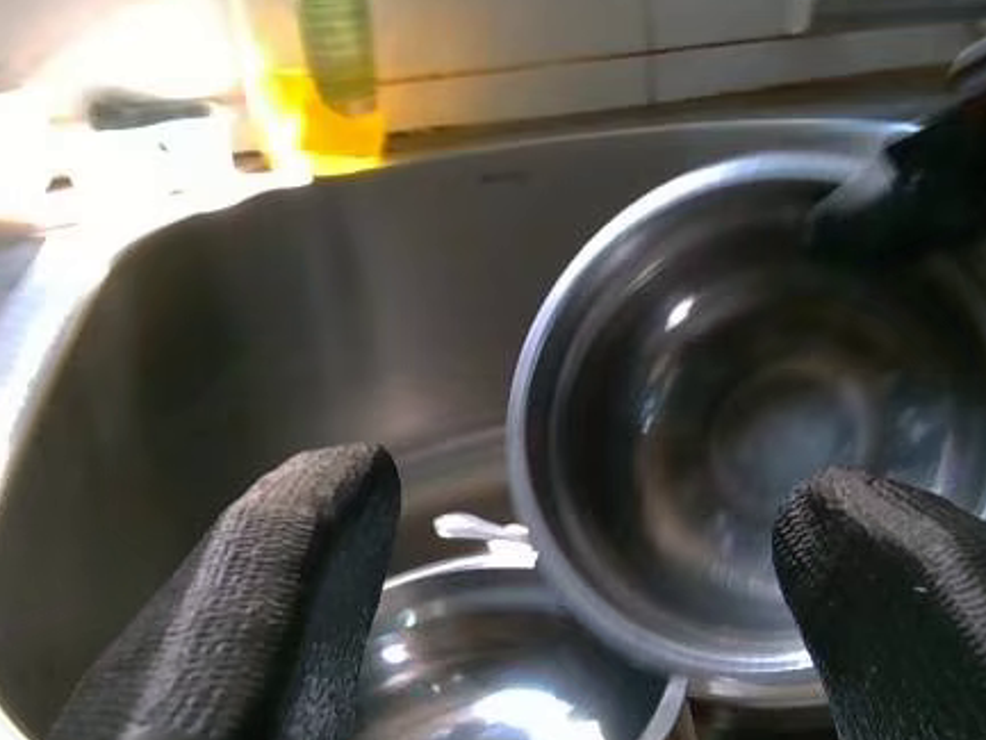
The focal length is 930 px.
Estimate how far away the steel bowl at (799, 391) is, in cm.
23.6
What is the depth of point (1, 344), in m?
0.289
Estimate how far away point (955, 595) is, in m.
0.069
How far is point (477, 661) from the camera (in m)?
0.355
